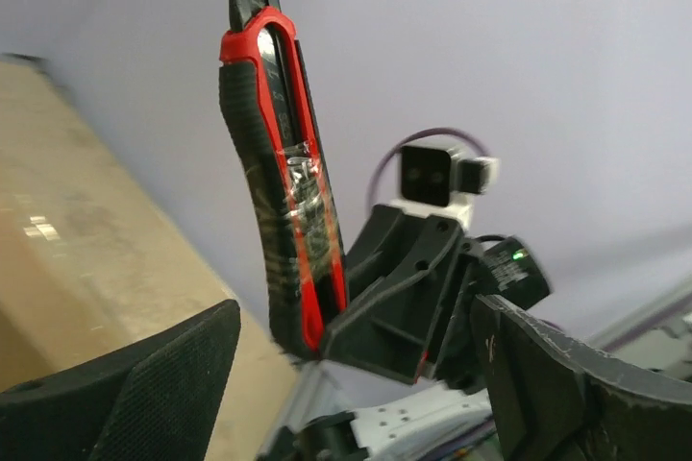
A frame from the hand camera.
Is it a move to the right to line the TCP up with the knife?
no
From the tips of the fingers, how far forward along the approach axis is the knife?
2.1 centimetres
